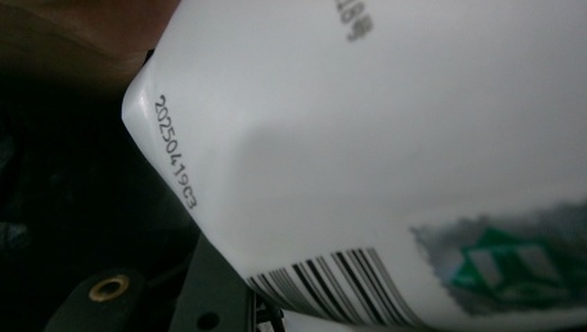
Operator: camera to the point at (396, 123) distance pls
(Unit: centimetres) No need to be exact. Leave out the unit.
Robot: 5
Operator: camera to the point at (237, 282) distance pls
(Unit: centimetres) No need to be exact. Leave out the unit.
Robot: 7
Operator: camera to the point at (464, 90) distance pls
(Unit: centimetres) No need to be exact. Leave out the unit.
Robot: 4
